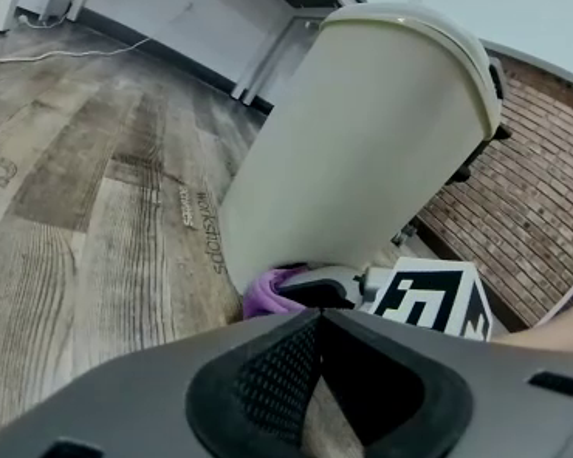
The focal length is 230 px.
| the trash bin at (349, 141) depth from viewpoint | 21.1 cm. |
| farther target (point (248, 334), point (439, 84)) | Point (439, 84). |
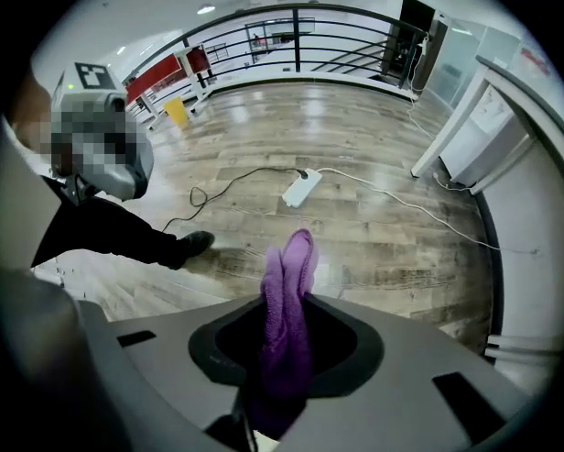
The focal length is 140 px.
| the folded purple cloth at (289, 292) depth from viewpoint | 9.7 cm. |
| farther target (point (194, 307), point (293, 124)) | Point (293, 124). |
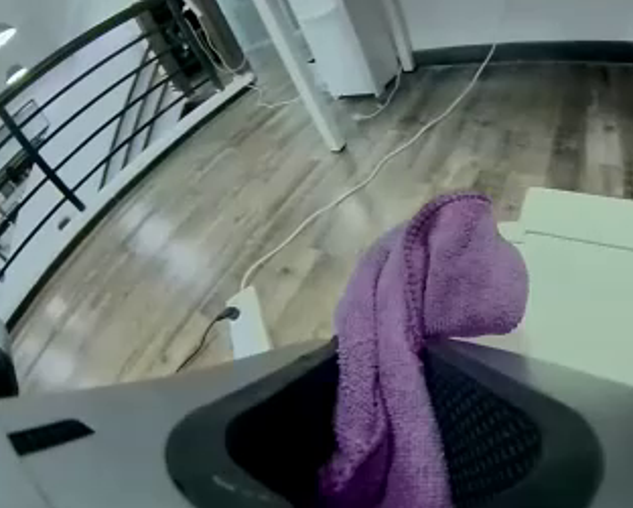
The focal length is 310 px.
| the bin lid at (631, 297) depth from viewpoint | 12.1 cm. |
| farther target (the purple cloth at (412, 419), point (276, 187)) | Point (276, 187). |
